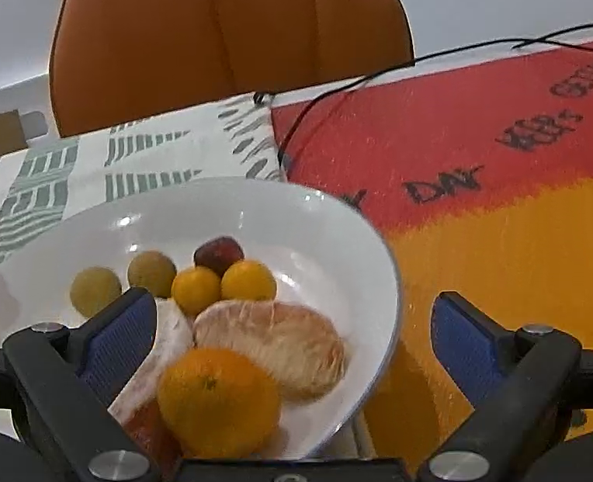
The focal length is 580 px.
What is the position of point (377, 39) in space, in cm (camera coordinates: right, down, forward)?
(10.7, -26.0, 71.7)

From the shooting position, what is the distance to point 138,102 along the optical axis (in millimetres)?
693

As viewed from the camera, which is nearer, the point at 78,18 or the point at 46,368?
the point at 46,368

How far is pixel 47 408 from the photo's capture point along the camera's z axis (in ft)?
0.228

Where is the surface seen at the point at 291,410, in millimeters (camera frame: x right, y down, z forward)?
(-2, 62, 206)

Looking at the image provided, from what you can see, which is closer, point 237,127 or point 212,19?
point 237,127

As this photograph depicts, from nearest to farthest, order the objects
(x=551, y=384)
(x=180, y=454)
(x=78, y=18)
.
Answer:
(x=551, y=384) → (x=180, y=454) → (x=78, y=18)

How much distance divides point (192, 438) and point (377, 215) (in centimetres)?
18.9

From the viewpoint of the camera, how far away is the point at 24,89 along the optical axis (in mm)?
1550

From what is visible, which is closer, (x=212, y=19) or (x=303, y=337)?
(x=303, y=337)

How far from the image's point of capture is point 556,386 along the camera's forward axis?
77 mm

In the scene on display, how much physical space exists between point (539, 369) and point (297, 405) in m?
0.137

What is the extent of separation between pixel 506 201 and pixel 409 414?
15.8cm

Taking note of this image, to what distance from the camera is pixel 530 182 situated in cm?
33.2

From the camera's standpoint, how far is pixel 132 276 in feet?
0.906

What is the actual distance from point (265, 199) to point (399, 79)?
27.8cm

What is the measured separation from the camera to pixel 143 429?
0.194 metres

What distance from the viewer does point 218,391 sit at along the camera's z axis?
0.185m

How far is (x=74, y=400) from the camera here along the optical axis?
7.3 centimetres

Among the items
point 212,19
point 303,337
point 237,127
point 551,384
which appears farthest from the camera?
point 212,19

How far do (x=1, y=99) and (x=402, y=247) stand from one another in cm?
160.9

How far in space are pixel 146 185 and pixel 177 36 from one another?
0.395 meters

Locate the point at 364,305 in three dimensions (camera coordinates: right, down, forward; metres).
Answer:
(0.026, 0.025, 0.221)
